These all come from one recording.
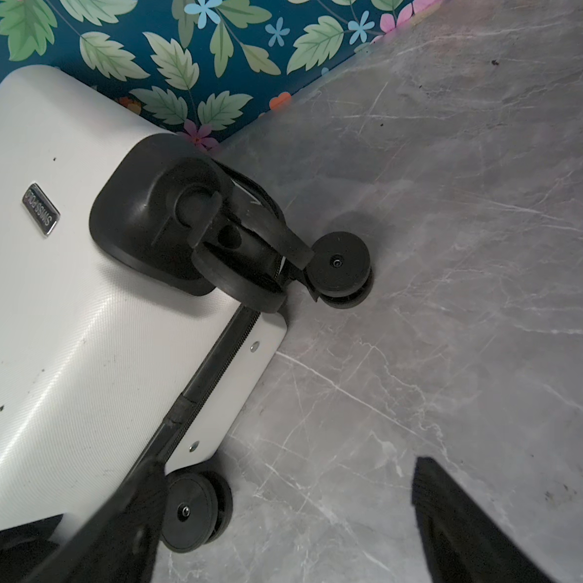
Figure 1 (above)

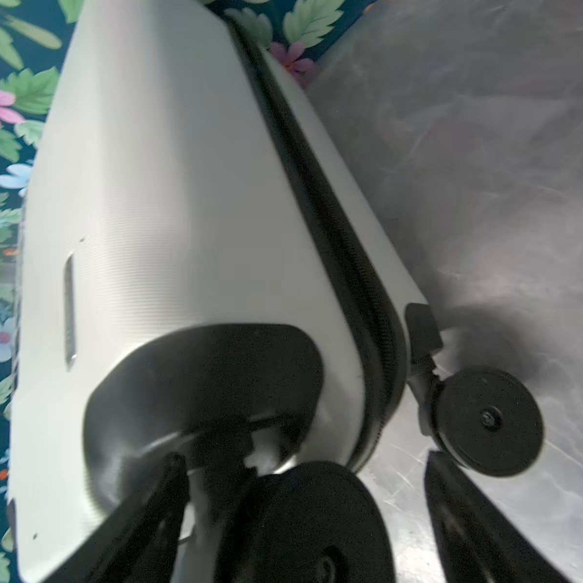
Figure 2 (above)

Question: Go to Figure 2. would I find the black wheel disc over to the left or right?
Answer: Right

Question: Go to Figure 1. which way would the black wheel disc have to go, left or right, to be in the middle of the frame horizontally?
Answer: Right

